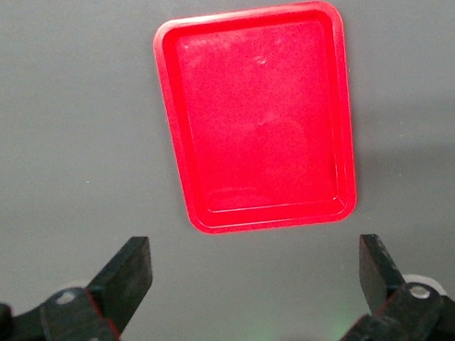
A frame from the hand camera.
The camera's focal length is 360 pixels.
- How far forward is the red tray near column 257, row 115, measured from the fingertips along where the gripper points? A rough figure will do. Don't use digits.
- three hundred eighty-seven millimetres
